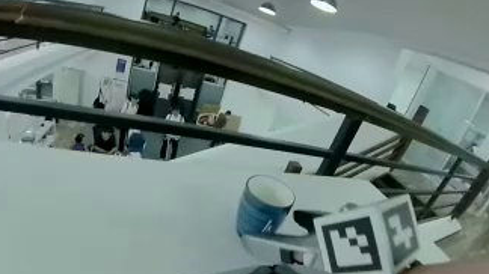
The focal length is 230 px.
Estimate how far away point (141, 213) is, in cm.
32.9
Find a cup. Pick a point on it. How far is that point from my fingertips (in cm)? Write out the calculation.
Where the fingertips would meet: at (289, 263), depth: about 11.0 cm
Cup: at (267, 199), depth: about 34.3 cm
Forward = object depth - fingertip depth = 34.3 - 11.0 = 23.3 cm
Right of the fingertips: about -1.6 cm
Down from the fingertips: about 0.9 cm
Distance = sqrt(forward^2 + right^2 + down^2) = sqrt(23.3^2 + (-1.6)^2 + 0.9^2) = 23.4 cm
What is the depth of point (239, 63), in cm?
51.1
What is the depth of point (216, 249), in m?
0.333
